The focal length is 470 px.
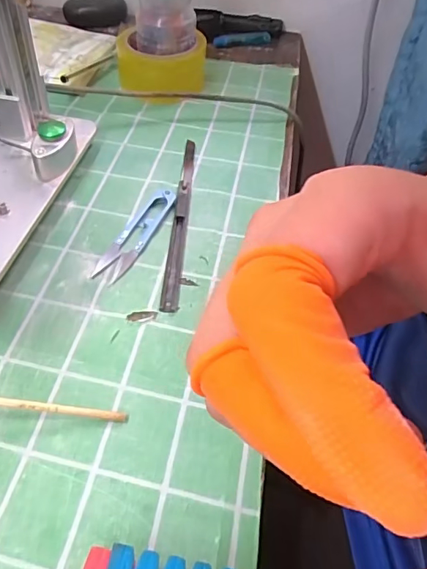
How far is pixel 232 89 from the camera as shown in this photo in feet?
1.697

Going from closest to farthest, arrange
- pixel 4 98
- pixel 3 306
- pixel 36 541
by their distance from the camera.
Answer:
pixel 36 541 < pixel 3 306 < pixel 4 98

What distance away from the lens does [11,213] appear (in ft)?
1.144

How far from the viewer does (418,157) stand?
609 millimetres

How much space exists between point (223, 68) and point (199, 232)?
0.904 feet

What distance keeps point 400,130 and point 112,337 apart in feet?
1.630

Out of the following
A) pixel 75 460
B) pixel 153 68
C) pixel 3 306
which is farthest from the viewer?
pixel 153 68

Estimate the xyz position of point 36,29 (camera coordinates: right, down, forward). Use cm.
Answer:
(-22.3, -32.2, 55.1)

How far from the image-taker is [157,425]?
0.281 metres

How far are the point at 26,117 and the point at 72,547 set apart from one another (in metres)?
0.327

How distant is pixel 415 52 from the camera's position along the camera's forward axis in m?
0.560

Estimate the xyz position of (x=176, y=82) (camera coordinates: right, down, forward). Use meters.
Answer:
(-0.041, -0.224, 0.499)

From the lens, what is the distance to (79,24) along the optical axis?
1.934 feet

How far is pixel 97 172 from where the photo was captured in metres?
0.415

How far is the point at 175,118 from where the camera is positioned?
18.54 inches

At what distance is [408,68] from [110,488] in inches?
22.85

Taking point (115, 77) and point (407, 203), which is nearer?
point (407, 203)

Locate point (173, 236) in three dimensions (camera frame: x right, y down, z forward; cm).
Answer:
(-3.2, -3.8, 36.9)

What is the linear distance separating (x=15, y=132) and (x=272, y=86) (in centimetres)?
29.2

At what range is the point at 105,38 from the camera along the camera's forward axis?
0.558m

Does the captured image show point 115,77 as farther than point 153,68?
Yes

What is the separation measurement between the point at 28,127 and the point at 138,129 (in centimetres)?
10.9

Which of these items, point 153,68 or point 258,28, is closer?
point 153,68
